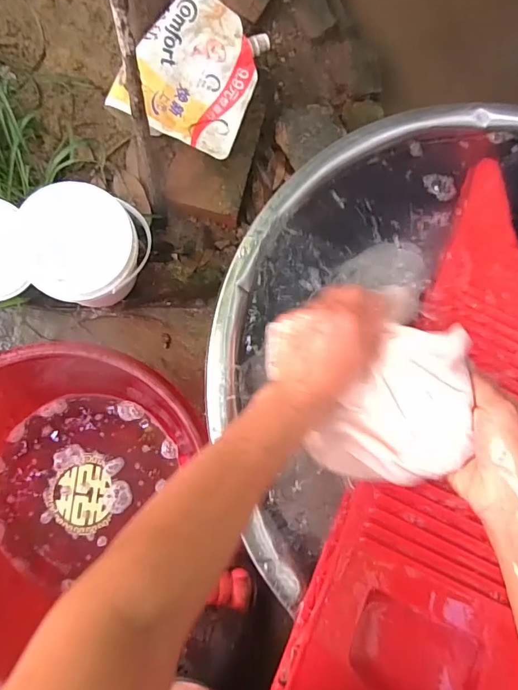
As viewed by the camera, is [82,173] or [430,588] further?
[82,173]

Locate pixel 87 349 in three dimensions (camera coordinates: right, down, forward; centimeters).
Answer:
(-19.1, 0.5, 49.2)

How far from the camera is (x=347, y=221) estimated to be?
1.632 feet

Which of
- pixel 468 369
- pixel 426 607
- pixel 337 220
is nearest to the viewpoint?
pixel 468 369

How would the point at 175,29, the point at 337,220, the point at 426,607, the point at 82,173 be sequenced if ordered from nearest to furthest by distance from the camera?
1. the point at 426,607
2. the point at 337,220
3. the point at 175,29
4. the point at 82,173

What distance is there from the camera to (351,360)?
387mm

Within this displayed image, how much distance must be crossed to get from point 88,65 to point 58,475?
57.7 centimetres

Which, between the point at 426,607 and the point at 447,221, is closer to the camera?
the point at 426,607

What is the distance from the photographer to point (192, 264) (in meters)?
0.619

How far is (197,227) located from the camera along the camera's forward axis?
0.640 meters

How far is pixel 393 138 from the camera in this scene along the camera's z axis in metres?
0.532

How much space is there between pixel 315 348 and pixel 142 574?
0.717 feet

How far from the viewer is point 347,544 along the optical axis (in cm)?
41.5

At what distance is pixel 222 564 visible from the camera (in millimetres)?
293

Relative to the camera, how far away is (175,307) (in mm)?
631

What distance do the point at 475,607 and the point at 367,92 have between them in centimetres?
68.8

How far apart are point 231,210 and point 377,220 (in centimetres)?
21.0

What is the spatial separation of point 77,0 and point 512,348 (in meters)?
0.777

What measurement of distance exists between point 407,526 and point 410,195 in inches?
14.26

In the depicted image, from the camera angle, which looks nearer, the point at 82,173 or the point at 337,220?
the point at 337,220

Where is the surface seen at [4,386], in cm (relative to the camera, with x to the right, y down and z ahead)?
(-34.3, 5.7, 59.3)

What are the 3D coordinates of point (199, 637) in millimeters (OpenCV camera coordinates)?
(-70, 343, 514)

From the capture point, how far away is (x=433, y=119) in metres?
0.534
